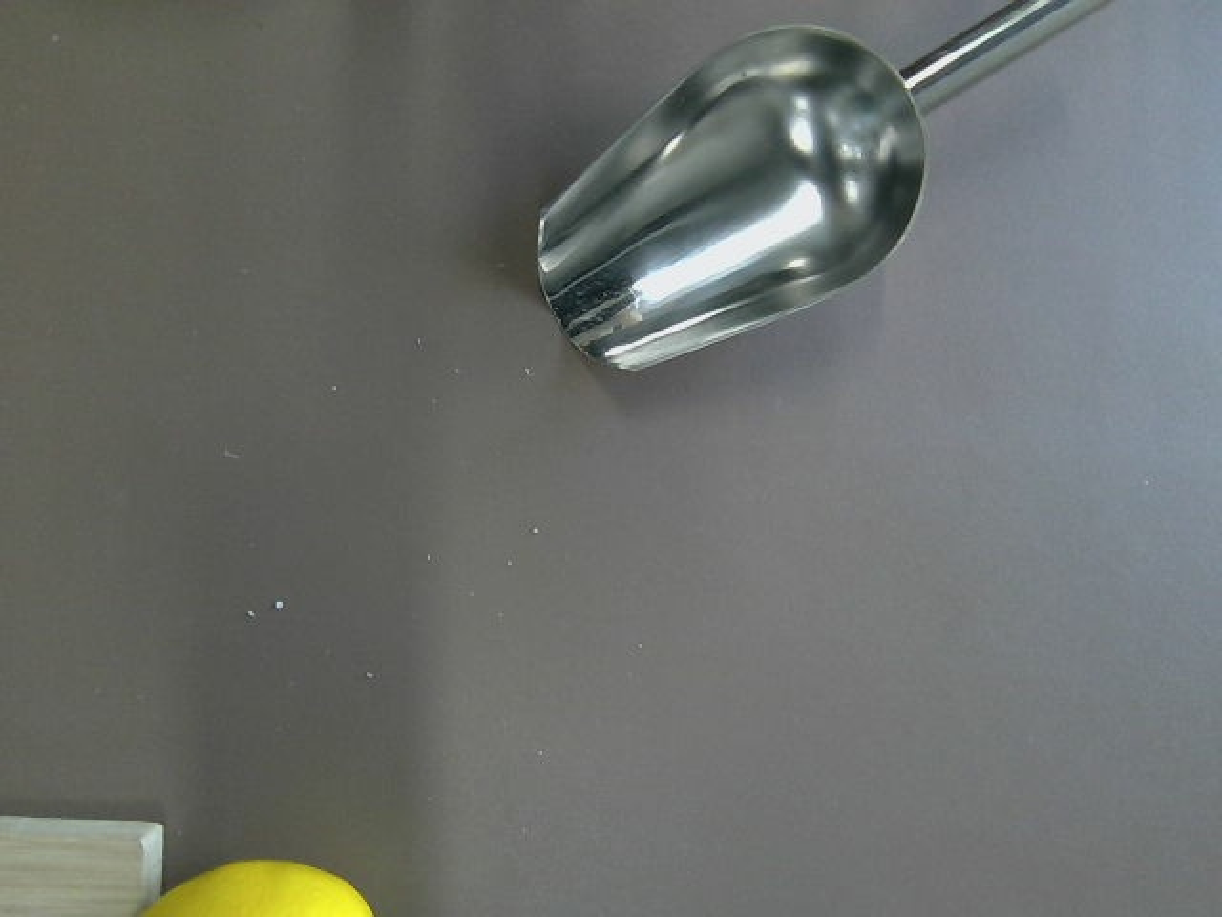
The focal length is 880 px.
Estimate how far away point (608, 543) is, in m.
0.351
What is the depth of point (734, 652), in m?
0.354
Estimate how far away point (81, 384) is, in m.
0.338
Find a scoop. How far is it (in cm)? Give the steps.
Pixel: (737, 203)
Edges: (731, 44), (899, 242)
Apparent size = sqrt((899 - 731)^2 + (242 - 44)^2) = 260 px
Actual size: about 9.4 cm
Depth = focal length * actual size / apparent size = 880 * 9.4 / 260 = 31.8 cm
